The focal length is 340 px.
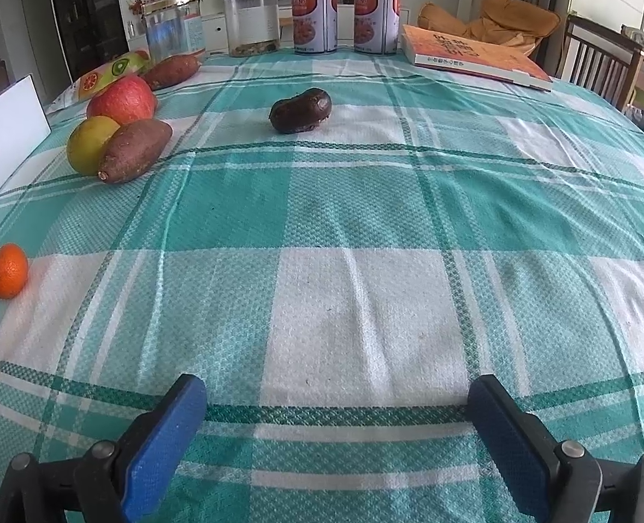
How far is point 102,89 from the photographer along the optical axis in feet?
0.768

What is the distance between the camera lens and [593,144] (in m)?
0.248

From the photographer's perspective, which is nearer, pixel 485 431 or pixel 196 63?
pixel 485 431

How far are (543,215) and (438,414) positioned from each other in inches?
5.62

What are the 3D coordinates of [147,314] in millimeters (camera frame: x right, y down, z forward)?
(-77, 22, 133)

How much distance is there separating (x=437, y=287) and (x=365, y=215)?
0.055 m

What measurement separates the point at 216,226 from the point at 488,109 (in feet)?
0.887

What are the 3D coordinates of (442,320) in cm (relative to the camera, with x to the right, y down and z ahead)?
(4.8, 2.3, 12.7)

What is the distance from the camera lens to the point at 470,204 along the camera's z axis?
17.7 cm

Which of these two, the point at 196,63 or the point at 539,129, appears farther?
the point at 196,63

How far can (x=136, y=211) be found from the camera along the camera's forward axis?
0.183 m

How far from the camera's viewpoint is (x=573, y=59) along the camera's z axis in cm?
136.3

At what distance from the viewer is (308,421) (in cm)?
10.3

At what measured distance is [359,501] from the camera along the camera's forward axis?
8.4 cm

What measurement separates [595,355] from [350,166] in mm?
173

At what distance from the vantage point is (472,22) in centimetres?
157.8

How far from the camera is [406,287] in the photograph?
0.139 metres

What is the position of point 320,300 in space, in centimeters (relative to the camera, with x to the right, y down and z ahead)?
(-0.1, 1.6, 13.6)

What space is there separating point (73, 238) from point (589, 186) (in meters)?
0.369

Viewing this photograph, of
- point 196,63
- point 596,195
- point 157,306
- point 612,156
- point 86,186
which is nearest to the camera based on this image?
point 157,306

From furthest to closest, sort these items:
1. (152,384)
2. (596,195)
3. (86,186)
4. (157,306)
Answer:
(86,186), (596,195), (157,306), (152,384)

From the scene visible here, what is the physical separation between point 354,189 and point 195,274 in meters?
0.098
